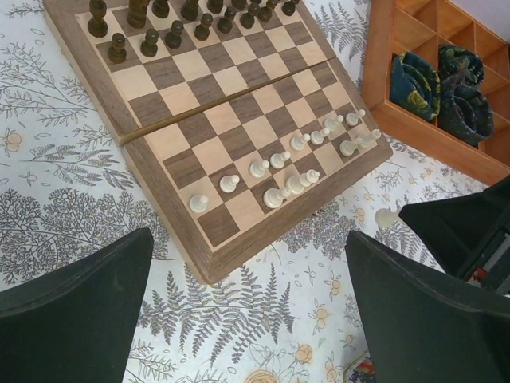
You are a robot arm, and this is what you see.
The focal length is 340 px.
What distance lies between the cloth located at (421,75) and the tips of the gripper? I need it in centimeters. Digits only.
42.3
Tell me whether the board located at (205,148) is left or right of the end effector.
left
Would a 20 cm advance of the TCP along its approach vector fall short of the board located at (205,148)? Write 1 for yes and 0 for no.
0
